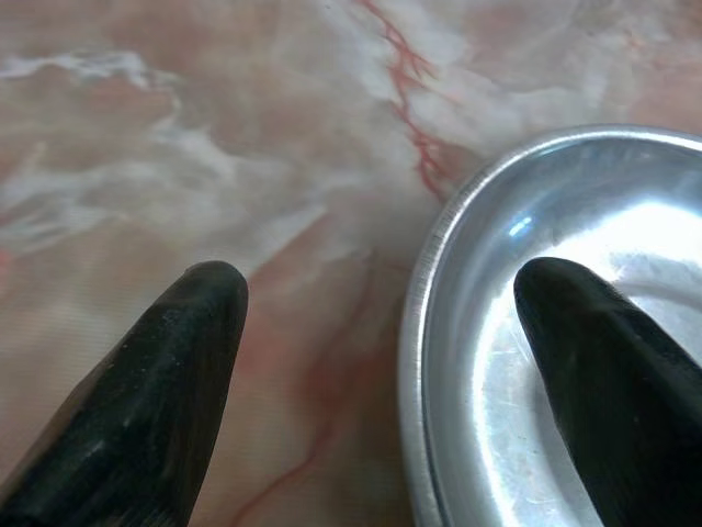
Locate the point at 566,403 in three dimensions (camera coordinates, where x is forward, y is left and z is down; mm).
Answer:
(80, -39, 26)

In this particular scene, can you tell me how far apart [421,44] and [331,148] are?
0.285 feet

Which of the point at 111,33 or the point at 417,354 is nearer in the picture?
the point at 417,354

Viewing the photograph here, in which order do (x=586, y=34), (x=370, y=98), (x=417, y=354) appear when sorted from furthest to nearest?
(x=586, y=34) → (x=370, y=98) → (x=417, y=354)

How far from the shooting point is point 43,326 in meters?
0.126

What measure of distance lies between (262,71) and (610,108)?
16.2 centimetres

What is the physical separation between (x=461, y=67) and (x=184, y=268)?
15.9cm

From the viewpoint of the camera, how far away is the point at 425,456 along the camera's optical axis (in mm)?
103

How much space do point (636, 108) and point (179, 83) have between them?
0.210m

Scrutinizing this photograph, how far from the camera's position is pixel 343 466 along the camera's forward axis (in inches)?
4.52

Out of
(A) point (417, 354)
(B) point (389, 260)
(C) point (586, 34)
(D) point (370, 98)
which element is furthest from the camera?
(C) point (586, 34)

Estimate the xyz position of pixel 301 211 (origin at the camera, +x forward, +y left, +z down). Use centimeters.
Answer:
(15.7, 1.9, -1.7)

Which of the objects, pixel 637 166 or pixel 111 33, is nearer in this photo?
pixel 637 166

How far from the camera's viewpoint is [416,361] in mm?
117

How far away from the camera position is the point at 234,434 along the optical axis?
4.58 inches

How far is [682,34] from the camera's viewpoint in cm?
25.0

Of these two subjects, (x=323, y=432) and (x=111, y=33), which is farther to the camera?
(x=111, y=33)

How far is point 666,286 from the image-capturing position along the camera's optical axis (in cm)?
15.3

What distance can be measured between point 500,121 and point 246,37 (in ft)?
0.403

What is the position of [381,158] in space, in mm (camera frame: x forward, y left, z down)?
(174, -11, -40)

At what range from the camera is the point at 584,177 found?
0.155 m

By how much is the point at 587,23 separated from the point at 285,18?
0.167 metres

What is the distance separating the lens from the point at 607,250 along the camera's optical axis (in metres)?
0.155
